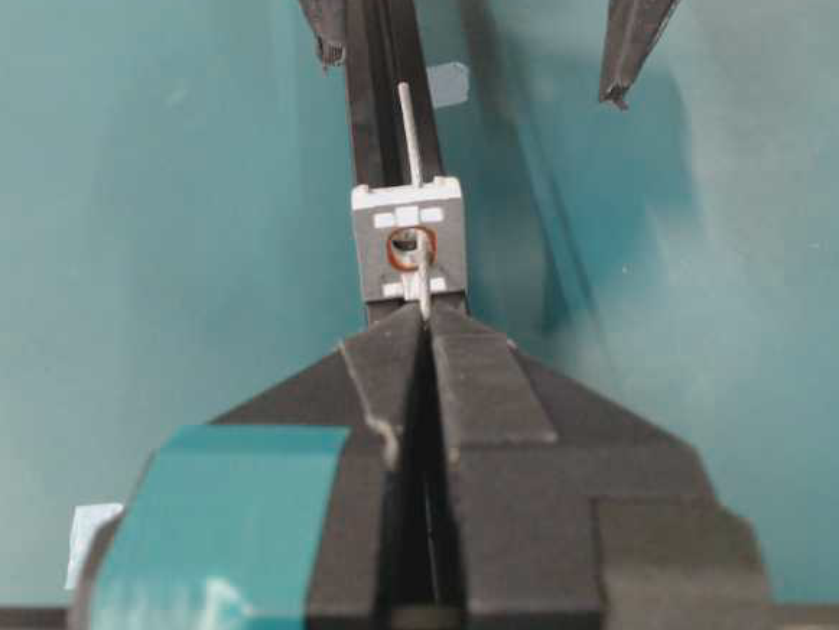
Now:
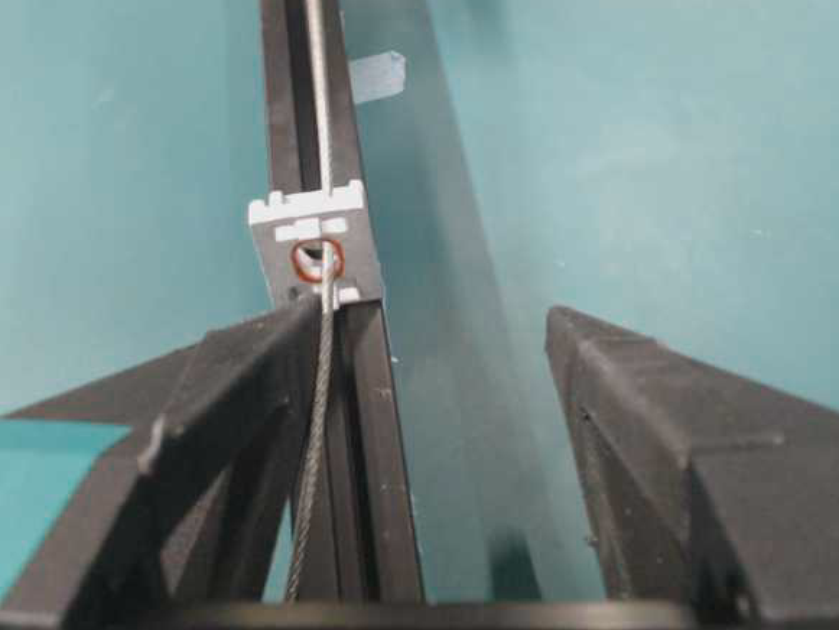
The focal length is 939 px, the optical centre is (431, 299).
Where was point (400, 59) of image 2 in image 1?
[463, 70]
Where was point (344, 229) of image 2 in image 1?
[440, 217]
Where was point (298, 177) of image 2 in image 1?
[381, 174]
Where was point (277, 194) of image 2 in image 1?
[365, 188]
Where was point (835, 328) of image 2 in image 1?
out of view
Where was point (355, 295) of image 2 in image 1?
[443, 285]
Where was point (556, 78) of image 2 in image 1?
hidden
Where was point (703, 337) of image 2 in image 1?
[766, 343]
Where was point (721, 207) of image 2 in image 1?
[781, 219]
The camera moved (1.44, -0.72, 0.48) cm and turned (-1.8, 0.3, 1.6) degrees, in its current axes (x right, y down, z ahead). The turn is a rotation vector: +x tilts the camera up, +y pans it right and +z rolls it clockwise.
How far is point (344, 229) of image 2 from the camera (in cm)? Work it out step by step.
Match in image 1: (440, 217)
Lens distortion: small
Without the rotation = (440, 217) rotated by (1.8, -0.3, -1.6) degrees = (432, 187)
Parallax in x = 432 − 344 = 88 px
Pixels from centre = 432 − 431 = 1 px
Depth = (focal length × move right − pixels from centre × move ahead) / parallax = (939 × 1.44 − 1 × 0.48) / 88 = (1352.16 − 0.48) / 88 = 1351.68 / 88 = 15.4 cm
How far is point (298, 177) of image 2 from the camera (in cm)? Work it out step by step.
Match in image 1: (381, 174)
Lens distortion: small
Without the rotation = (381, 174) rotated by (1.8, -0.3, -1.6) degrees = (372, 145)
Parallax in x = 372 − 298 = 74 px
Pixels from centre = 372 − 431 = -59 px
Depth = (focal length × move right − pixels from centre × move ahead) / parallax = (939 × 1.44 − (-59) × 0.48) / 74 = (1352.16 − (-28.32)) / 74 = 1380.48 / 74 = 18.7 cm
